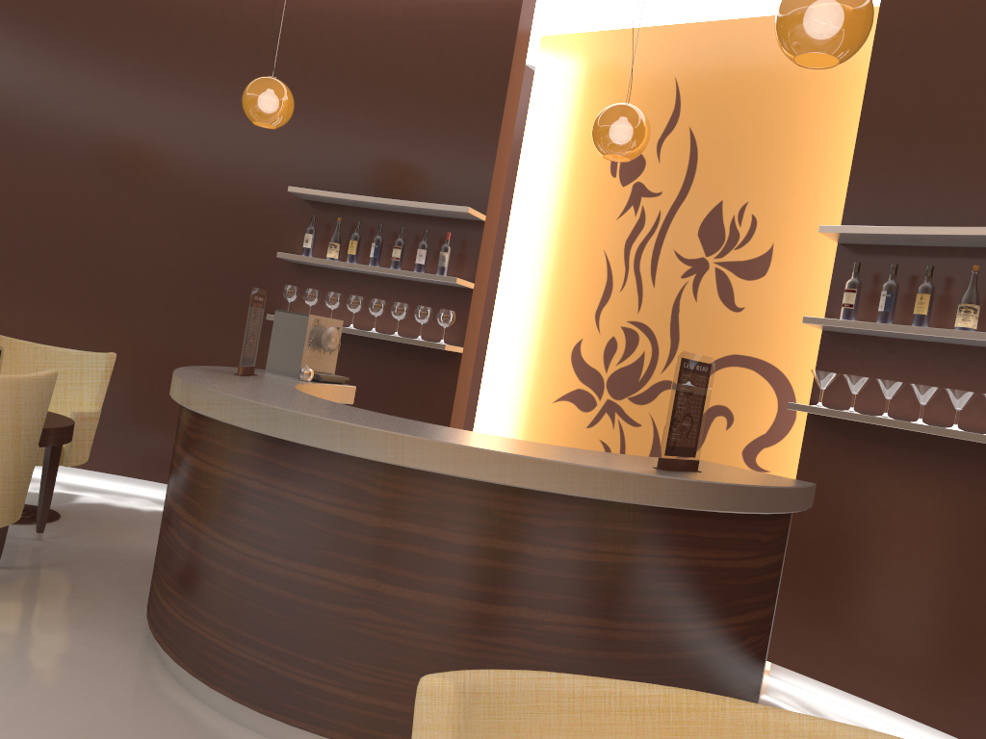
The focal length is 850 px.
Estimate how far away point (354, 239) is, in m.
5.69
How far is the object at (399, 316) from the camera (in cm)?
559.5
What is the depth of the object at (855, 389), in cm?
404.8
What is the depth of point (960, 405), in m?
3.66
